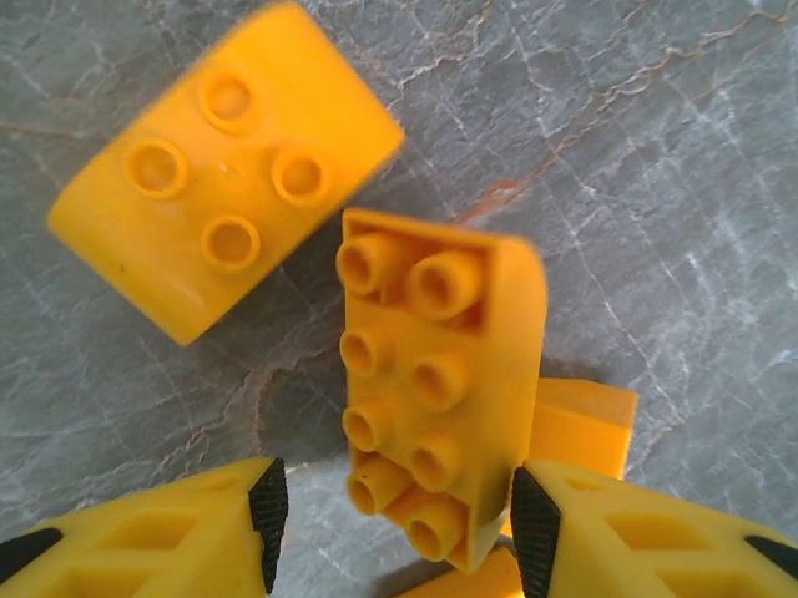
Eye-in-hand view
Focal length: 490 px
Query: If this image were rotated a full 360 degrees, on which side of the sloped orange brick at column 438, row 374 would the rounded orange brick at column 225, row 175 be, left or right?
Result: left
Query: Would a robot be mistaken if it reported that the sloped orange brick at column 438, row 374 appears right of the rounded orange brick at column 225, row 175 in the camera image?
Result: no
